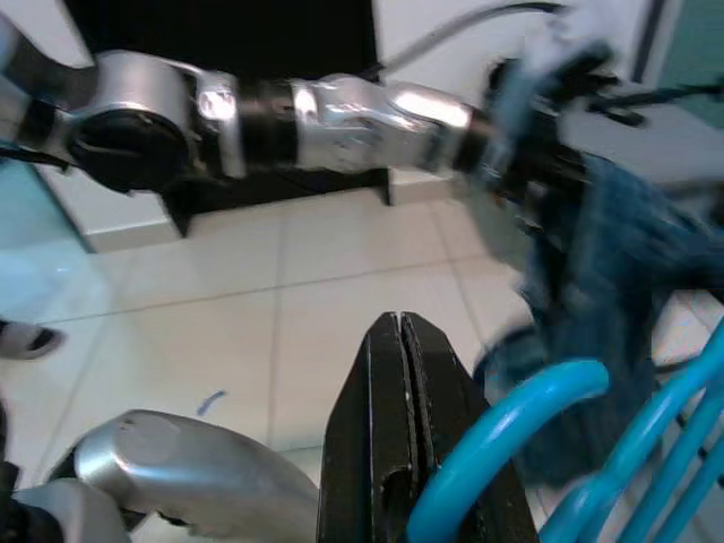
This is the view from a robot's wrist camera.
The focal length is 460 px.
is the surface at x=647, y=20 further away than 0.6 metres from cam yes
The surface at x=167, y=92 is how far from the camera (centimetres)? About 26.8 centimetres.
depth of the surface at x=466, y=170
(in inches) Roughly 12.6 inches from the viewpoint.
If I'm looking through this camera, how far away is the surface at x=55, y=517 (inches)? 12.1 inches.
